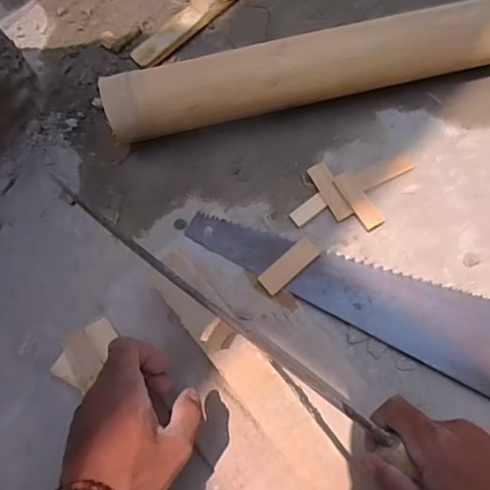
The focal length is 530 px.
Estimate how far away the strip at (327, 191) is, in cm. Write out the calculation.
Opposite edges: (314, 164), (346, 219)
Real span ~ 6.4 cm
Span in pixels = sqrt((346 - 314)**2 + (219 - 164)**2) = 64 px
Distance = focal length * real span / span in pixels = 530 * 6.4 / 64 = 53.0 cm
